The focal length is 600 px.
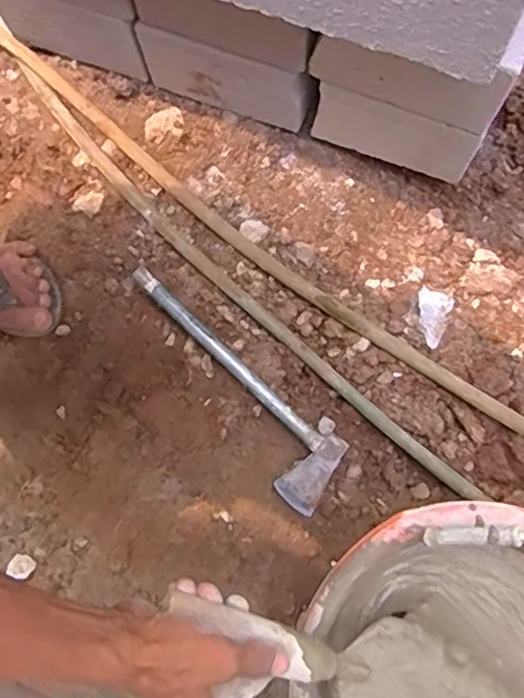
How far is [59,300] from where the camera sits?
0.752 m

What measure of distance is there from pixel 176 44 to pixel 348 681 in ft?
2.110

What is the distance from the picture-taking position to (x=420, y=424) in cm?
69.3

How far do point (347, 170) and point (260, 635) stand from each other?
21.06 inches

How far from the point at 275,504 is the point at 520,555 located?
273 millimetres

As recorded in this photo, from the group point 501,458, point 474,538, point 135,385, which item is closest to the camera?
point 474,538

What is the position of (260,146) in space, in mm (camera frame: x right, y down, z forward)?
(-2, -251, 734)

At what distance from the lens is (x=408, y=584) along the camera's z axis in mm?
547

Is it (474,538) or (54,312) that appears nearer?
(474,538)

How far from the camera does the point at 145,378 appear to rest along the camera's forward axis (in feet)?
2.404

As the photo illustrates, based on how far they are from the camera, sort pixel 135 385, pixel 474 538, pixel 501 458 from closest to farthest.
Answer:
1. pixel 474 538
2. pixel 501 458
3. pixel 135 385

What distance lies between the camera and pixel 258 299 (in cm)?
72.0

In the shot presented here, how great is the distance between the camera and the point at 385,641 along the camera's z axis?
0.473 m

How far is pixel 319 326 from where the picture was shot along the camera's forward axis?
0.711m

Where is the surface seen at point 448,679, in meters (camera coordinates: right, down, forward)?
(0.145, 0.256, 0.467)

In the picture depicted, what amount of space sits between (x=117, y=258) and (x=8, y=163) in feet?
0.669

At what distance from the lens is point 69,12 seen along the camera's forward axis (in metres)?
0.685

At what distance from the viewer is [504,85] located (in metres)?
0.535

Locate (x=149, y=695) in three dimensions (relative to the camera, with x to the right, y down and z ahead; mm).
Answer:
(-66, 203, 360)

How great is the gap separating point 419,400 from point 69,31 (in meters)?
0.611

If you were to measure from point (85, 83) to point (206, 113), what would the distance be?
167mm

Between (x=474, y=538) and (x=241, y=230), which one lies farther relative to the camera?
(x=241, y=230)

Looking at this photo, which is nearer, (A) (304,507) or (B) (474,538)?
(B) (474,538)
